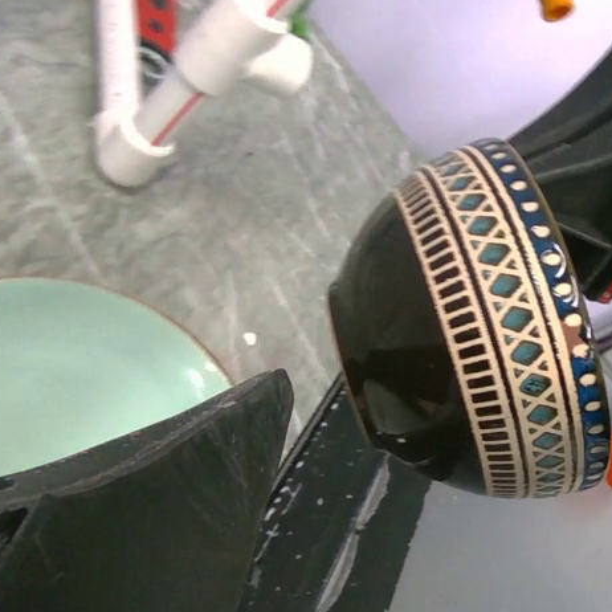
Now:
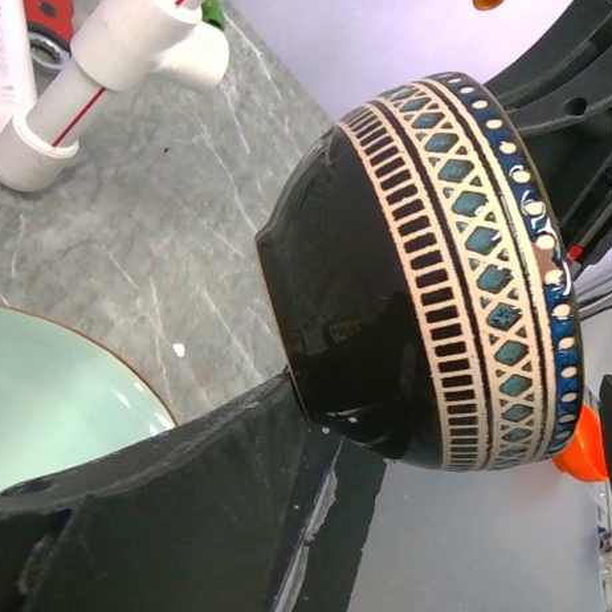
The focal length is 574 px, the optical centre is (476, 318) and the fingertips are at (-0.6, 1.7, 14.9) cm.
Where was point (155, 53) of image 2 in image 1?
[247, 61]
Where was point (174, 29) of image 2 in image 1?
[264, 39]
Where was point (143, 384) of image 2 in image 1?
[218, 367]
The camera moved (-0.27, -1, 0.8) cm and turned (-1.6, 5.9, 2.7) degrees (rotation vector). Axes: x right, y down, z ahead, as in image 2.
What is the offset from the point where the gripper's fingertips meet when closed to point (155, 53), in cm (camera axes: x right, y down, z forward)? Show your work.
Match in image 1: (247, 61)
Lens distortion: small
With the camera's turn undone = (247, 61) rotated by (1.6, -5.9, -2.7) degrees = (158, 41)
Shift in y = 41 - 53 = -12 px
Pixels from centre = 41 - 318 = -277 px
Depth = (focal length · move down - pixels from centre · move ahead) / shift = (574 · (-1) - (-277) · 0.8) / (-12) = (-574 - (-221.6)) / (-12) = -352.4 / (-12) = 29.4 cm
Right of the camera ≈ -16.7 cm
Down from the camera ≈ -13.7 cm
Offset = (right, down, depth) - fingertips = (-16.7, -13.7, 29.4) - (-0.6, 1.7, 14.9) = (-16.1, -15.4, 14.5) cm
Would the fingertips close on that exact spot? no
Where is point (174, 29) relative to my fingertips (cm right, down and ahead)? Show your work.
Match in image 1: (264, 39)
Lens distortion: too large to triangulate
Estimated depth ≈ 27.8 cm
Right of the camera ≈ -14.9 cm
Down from the camera ≈ -14.2 cm
Offset = (right, down, depth) - fingertips = (-14.9, -14.2, 27.8) - (-0.6, 1.7, 14.9) = (-14.3, -15.9, 12.9) cm
Would the fingertips close on that exact spot? no
